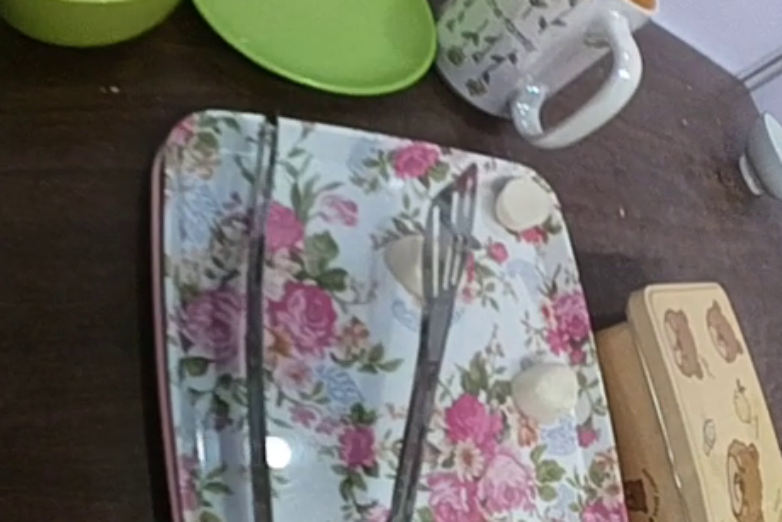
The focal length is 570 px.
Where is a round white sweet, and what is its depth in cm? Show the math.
Position in the image: (544, 390)
Edges: (544, 364), (544, 424)
Apparent span = 424 - 364 = 60 px
True span: about 2.9 cm
Distance = focal length * true span / apparent span = 570 * 2.9 / 60 = 27.6 cm
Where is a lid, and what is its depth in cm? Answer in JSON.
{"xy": [702, 381], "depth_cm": 27.9}
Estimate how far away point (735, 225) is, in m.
0.495
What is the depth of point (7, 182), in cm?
18.5
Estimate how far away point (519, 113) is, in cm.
30.6
